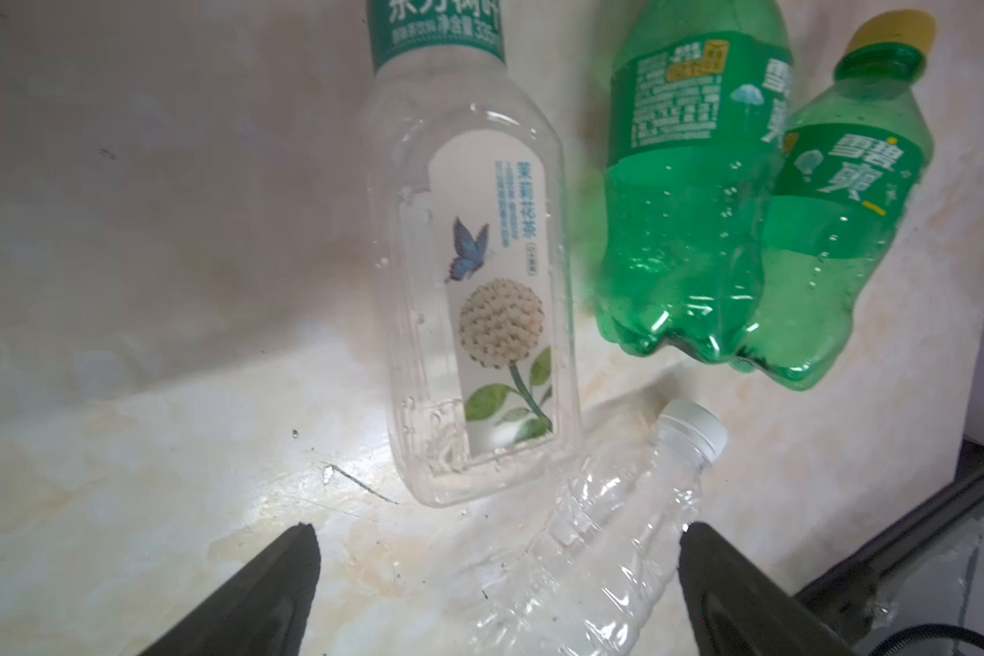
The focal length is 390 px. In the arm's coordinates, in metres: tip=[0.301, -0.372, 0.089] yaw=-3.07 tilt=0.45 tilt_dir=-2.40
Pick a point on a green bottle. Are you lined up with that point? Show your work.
Green bottle: pixel (702, 82)
Spot straight below the gripper: (425, 420)
Gap right in the image ~ 0.078 m
Gap up in the image ~ 0.116 m
Image right, in the arm's axes = (cos(yaw), sin(yaw)) = (cos(-3.07), sin(-3.07)) = (-0.997, -0.072)
Image up, in the arm's axes = (-sin(yaw), cos(yaw)) = (0.072, -0.997)
Move = gap right * image right + gap up * image up = 0.078 * (-0.997, -0.072) + 0.116 * (0.072, -0.997) = (-0.069, -0.121) m
Goal = tip + move = (0.301, -0.372) + (-0.069, -0.121) = (0.232, -0.493) m
Length of the move = sqrt((-0.069)**2 + (-0.121)**2) = 0.139 m
Lined up (within 0.02 m)? 0.139 >= 0.02, so no
